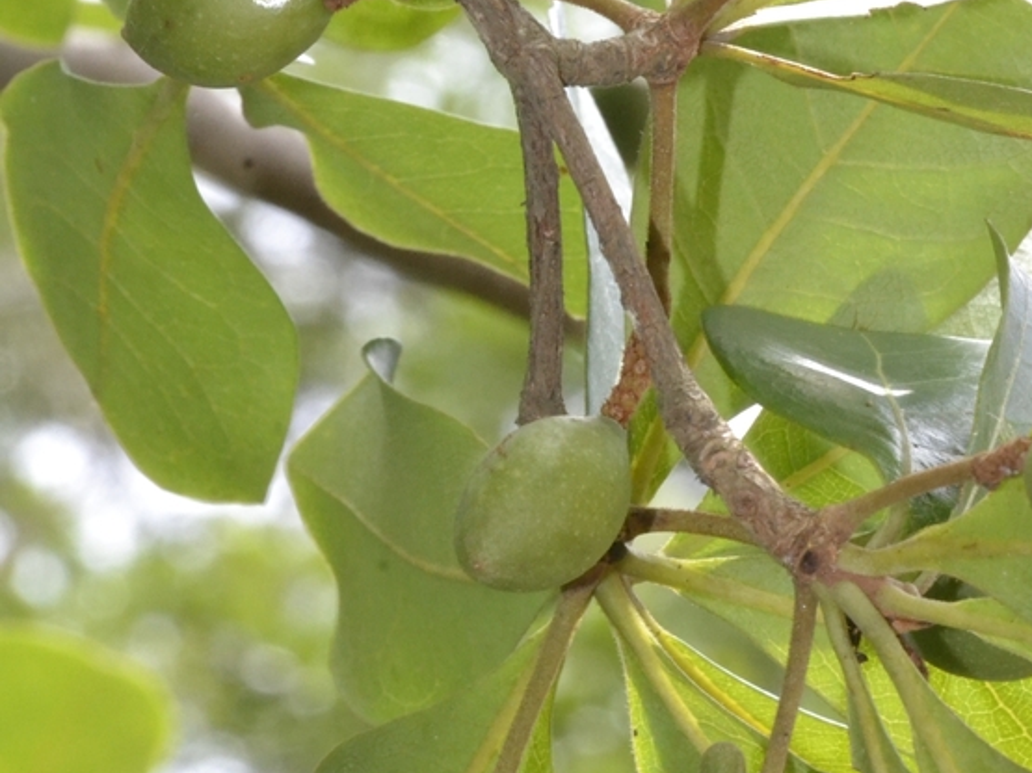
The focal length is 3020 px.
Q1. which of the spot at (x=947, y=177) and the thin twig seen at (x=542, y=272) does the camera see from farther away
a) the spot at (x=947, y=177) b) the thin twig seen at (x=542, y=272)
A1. a

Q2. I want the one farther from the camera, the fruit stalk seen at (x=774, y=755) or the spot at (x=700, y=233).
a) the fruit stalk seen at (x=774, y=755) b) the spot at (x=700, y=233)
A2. b

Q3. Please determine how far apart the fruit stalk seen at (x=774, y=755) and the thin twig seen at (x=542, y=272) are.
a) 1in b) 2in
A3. b

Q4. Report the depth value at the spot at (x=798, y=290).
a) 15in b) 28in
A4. a

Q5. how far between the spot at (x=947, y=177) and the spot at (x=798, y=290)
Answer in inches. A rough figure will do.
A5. 1in

